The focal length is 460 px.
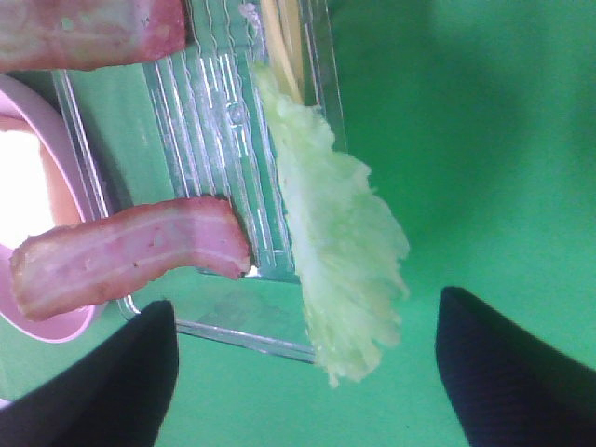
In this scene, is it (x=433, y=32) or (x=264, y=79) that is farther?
(x=433, y=32)

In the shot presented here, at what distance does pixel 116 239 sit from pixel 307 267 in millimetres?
121

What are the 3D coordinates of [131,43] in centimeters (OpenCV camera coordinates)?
(-8.7, -8.5, 24.6)

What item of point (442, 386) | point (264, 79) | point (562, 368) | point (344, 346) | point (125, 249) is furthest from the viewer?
point (125, 249)

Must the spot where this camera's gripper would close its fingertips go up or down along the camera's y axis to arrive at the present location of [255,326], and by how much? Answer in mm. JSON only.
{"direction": "down", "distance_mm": 30}

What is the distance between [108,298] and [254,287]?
0.255 ft

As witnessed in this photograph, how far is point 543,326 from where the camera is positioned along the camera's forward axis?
19.2cm

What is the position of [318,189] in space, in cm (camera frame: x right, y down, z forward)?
(0.7, -0.5, 14.6)

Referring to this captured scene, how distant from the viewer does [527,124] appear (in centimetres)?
17.3

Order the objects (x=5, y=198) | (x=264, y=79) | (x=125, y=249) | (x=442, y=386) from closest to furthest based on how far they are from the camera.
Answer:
(x=264, y=79), (x=442, y=386), (x=125, y=249), (x=5, y=198)

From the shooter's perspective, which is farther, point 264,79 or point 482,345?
point 264,79

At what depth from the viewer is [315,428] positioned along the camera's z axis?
283mm

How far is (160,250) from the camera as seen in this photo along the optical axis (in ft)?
0.88

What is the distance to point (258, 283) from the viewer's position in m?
0.27

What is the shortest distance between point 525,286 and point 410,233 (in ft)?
0.17

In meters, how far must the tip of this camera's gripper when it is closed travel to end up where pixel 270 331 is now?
0.12

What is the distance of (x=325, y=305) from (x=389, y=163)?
7.1 centimetres

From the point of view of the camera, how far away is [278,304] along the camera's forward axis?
0.25 metres

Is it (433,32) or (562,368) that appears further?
(433,32)

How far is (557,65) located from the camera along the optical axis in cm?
16.3

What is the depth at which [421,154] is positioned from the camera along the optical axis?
197 millimetres

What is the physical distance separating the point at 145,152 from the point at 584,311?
0.24m

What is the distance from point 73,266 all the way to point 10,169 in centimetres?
13.0

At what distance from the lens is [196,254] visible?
0.28 metres

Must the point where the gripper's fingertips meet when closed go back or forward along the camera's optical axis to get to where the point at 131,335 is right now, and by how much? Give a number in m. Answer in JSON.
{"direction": "back", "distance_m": 0.025}

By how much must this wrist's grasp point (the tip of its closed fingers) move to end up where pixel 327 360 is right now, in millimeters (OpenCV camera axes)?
(11, 27, 55)

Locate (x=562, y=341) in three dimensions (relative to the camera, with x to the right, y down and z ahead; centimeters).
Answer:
(10.7, 5.5, 19.0)
